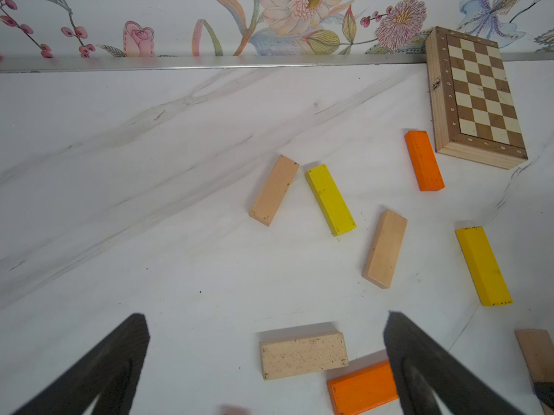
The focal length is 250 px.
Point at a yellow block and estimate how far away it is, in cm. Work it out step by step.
Position in the image: (489, 283)
Opposite edges: (470, 271), (496, 261)
Span in the image = √((496 − 470)² + (271 − 261)²) = 28 px
True span ≈ 3.6 cm
Depth = focal length × true span ÷ span in the image = 250 × 3.6 ÷ 28 = 32.1 cm
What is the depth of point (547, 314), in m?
0.311
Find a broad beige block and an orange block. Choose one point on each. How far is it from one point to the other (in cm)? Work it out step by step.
Broad beige block: at (314, 354), depth ≈ 25.5 cm
Orange block: at (420, 149), depth ≈ 36.7 cm
Offset across the image ≈ 27.6 cm
Depth offset = 36.7 − 25.5 = 11.2 cm
Distance = √(offset across the image² + depth offset²) = √(27.6² + 11.2²) = 29.8 cm
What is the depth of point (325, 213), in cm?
31.8
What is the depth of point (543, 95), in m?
0.463
